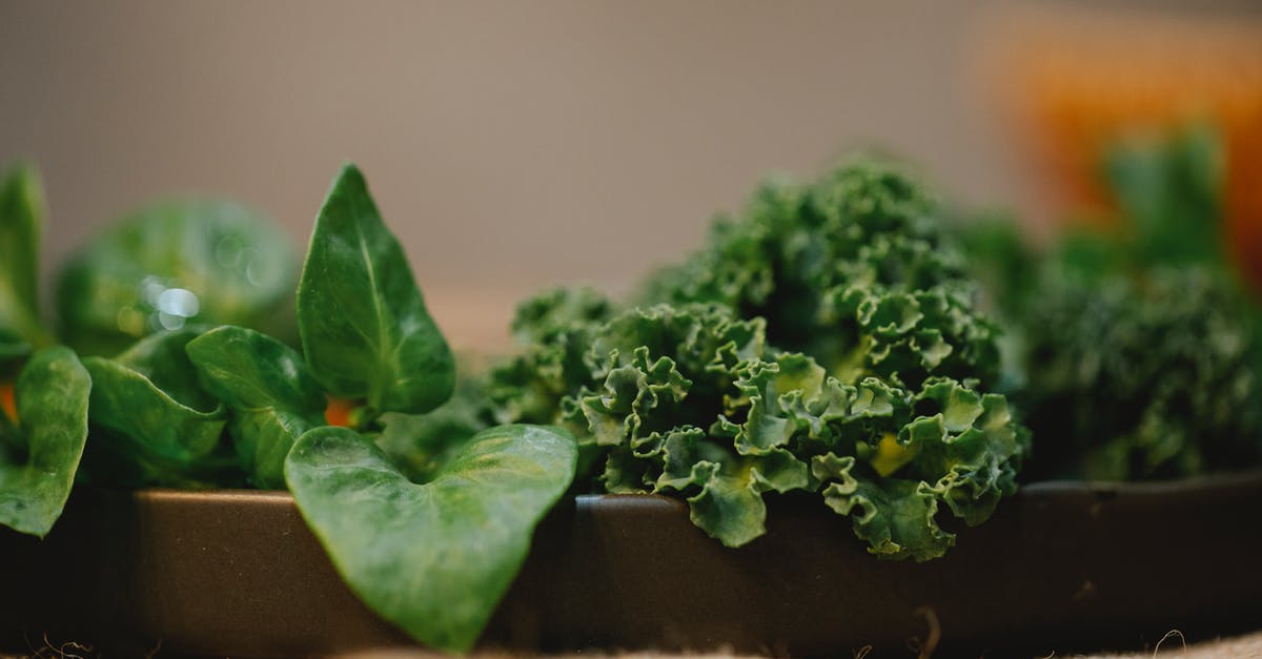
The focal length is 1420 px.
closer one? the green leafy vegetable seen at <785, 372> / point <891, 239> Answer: green leafy vegetable seen at <785, 372>
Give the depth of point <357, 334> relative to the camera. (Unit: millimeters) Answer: 274
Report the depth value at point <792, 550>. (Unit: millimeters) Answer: 264
